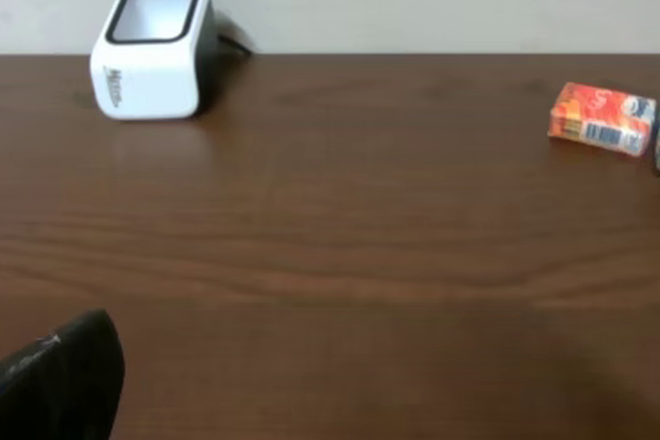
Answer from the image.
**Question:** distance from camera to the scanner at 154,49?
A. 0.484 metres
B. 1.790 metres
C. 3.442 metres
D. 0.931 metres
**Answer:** A. 0.484 metres

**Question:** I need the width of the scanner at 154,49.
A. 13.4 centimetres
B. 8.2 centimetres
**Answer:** A. 13.4 centimetres

